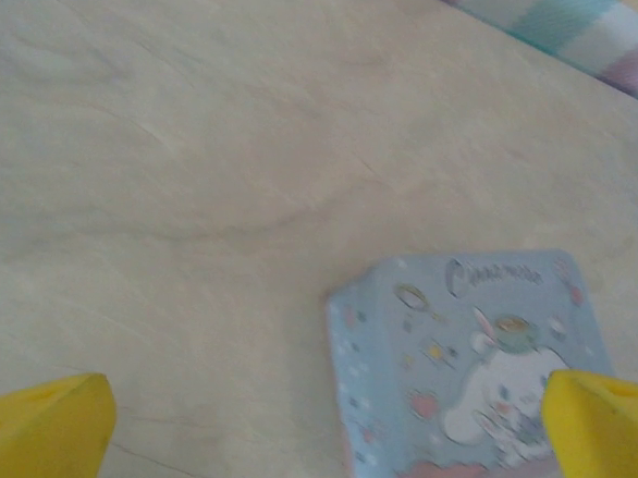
Operator: In this picture, how far from the camera is the surface at (139, 359)? Answer in a sentence.
Robot: The depth of the surface at (139, 359) is 23.9 centimetres.
Operator: Kindly provide the distance between the surface at (121, 195) and the surface at (139, 359). Answer in a sentence.
Robot: In the real scene, the surface at (121, 195) and the surface at (139, 359) are separated by 10.1 centimetres, point to point.
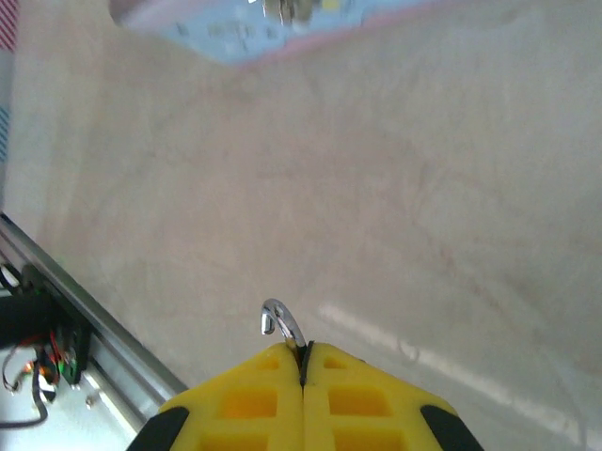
Operator: In this picture, how far from the camera is the surface at (348, 110)? Answer in a sentence.
Robot: The depth of the surface at (348, 110) is 17.7 centimetres.
Operator: Kindly provide the distance between the surface at (243, 328) and the surface at (168, 205). Answer in a sentence.
Robot: In the real scene, the surface at (243, 328) and the surface at (168, 205) are separated by 11.3 centimetres, point to point.
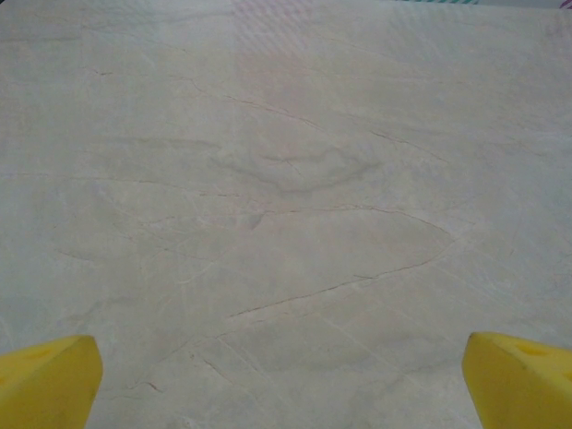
Operator: In this picture, how far from the camera is the surface at (208, 19)? Answer in a sentence.
Robot: The depth of the surface at (208, 19) is 32.8 centimetres.
Operator: Kindly provide the distance between the surface at (174, 399) and the surface at (549, 388). Answer in a sentence.
Robot: In the real scene, the surface at (174, 399) and the surface at (549, 388) are separated by 12.1 centimetres, point to point.
